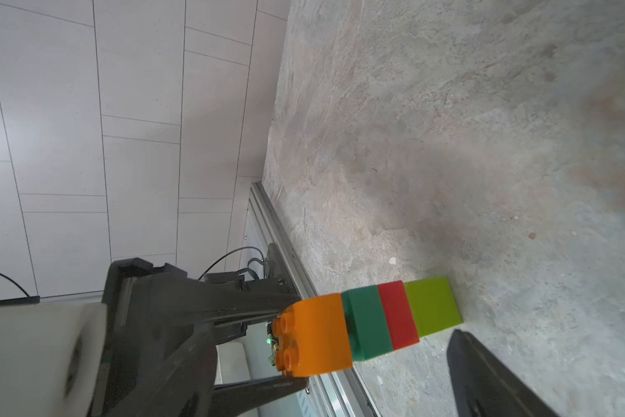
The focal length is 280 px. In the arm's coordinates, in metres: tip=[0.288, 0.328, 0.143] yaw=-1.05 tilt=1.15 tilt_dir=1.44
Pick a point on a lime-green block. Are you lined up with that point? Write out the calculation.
Lime-green block: pixel (432, 304)
Where the gripper would land if lowered straight down: (528, 295)
Offset right in the image ≈ -0.047 m
Offset up in the image ≈ -0.012 m
Image right, in the arm's axes = (cos(yaw), sin(yaw)) = (cos(-1.05), sin(-1.05)) = (0.498, -0.867)
Image up, in the arm's axes = (-sin(yaw), cos(yaw)) = (0.867, 0.498)
Move = offset right · image right + offset up · image up = -0.047 · (0.498, -0.867) + (-0.012) · (0.867, 0.498) = (-0.034, 0.035) m
Goal = tip + move = (0.288, 0.328) + (-0.034, 0.035) = (0.254, 0.363) m
Distance to move = √((-0.034)² + 0.035²) = 0.049 m
Lined up (within 0.02 m)? 0.049 ≥ 0.02, so no
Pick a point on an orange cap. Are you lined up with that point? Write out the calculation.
Orange cap: pixel (314, 336)
Where the gripper would land if lowered straight down: (528, 295)
Offset right in the image ≈ -0.047 m
Offset up in the image ≈ -0.015 m
Image right, in the arm's axes = (cos(yaw), sin(yaw)) = (cos(-1.05), sin(-1.05)) = (0.498, -0.867)
Image up, in the arm's axes = (-sin(yaw), cos(yaw)) = (0.867, 0.498)
Move = offset right · image right + offset up · image up = -0.047 · (0.498, -0.867) + (-0.015) · (0.867, 0.498) = (-0.036, 0.033) m
Goal = tip + move = (0.288, 0.328) + (-0.036, 0.033) = (0.252, 0.361) m
Distance to move = √((-0.036)² + 0.033²) = 0.049 m
Lined up (within 0.02 m)? 0.049 ≥ 0.02, so no
